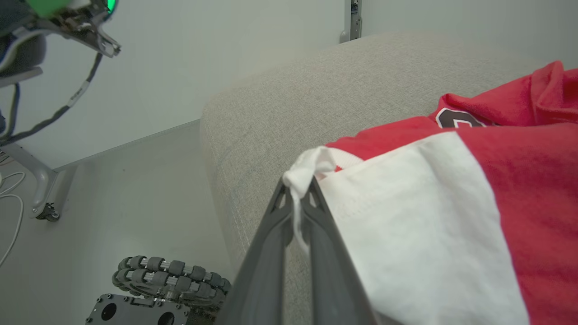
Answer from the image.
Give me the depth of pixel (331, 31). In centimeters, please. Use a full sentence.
Along the camera's viewing axis, pixel (331, 31) is 84 centimeters out.

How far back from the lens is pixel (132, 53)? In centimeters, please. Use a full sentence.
Seen from the camera, pixel (132, 53) lies at a depth of 62 centimeters.

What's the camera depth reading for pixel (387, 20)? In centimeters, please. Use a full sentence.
From the viewpoint of this photo, pixel (387, 20) is 85 centimeters away.

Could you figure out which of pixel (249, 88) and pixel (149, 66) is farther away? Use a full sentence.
Seen from the camera, of pixel (249, 88) and pixel (149, 66) the further one is pixel (149, 66).

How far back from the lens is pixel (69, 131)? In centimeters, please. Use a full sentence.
The camera sees pixel (69, 131) at a depth of 67 centimeters.

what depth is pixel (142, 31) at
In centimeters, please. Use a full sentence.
The range from the camera to pixel (142, 31) is 60 centimeters.

